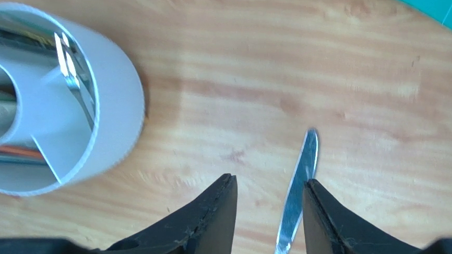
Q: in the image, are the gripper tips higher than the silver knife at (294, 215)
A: yes
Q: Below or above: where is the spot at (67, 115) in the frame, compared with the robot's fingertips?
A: above
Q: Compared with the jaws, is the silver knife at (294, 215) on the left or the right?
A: right
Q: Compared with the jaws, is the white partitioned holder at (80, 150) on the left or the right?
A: left
